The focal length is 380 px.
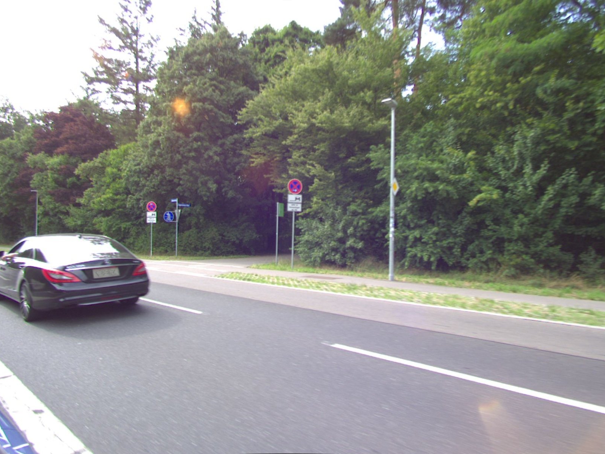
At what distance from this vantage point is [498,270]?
12296 mm

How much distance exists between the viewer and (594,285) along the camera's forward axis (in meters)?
10.8

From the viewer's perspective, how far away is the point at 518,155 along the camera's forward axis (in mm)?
11871

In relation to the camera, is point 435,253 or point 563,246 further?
point 435,253

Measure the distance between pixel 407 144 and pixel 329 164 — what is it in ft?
11.8

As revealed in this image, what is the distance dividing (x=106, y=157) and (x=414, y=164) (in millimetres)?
26388

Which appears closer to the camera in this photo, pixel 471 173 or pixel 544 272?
pixel 544 272

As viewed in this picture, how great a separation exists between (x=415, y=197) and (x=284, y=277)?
543 cm

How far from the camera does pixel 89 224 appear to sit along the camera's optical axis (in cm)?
3160

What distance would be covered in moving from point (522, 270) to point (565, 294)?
8.52ft

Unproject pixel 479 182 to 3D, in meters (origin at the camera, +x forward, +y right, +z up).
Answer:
(12.04, 5.54, 1.34)

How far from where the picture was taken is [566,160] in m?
12.8

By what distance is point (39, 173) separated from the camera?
3566 centimetres

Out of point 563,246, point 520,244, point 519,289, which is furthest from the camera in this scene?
point 520,244

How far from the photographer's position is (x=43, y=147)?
3666 cm

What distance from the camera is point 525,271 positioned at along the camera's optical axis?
1182 cm

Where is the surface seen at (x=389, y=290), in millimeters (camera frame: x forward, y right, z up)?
(9612, 2197, -1560)

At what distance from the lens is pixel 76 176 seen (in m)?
29.2

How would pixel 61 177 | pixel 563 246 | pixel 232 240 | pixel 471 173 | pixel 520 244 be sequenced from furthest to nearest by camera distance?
pixel 61 177 > pixel 232 240 > pixel 471 173 > pixel 520 244 > pixel 563 246

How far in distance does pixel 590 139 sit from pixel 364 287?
7589 millimetres

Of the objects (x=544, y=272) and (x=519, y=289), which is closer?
(x=519, y=289)

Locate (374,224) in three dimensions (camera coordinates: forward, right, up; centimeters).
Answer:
(1532, 288, 9)

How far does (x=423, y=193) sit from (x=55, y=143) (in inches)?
1515
